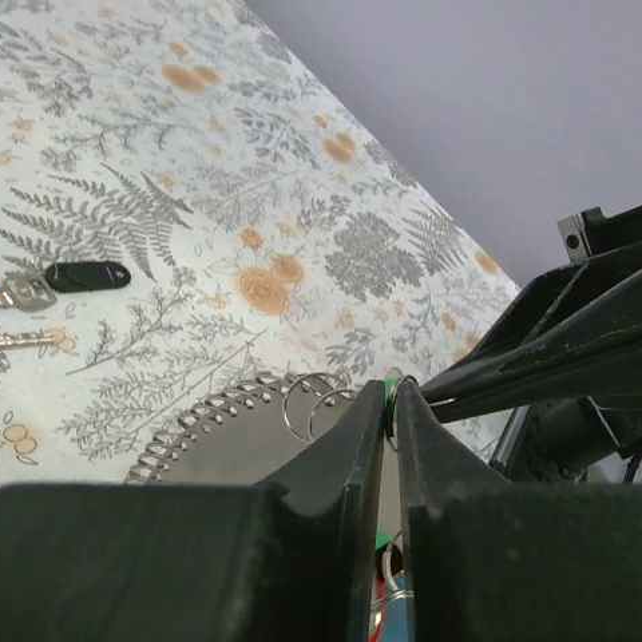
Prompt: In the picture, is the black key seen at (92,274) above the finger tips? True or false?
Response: True.

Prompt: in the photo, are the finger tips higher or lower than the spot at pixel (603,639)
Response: In the photo, the finger tips appear higher than the spot at pixel (603,639).

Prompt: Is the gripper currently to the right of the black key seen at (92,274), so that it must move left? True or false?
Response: true

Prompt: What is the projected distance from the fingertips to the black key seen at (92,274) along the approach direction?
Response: 14.9 cm more.

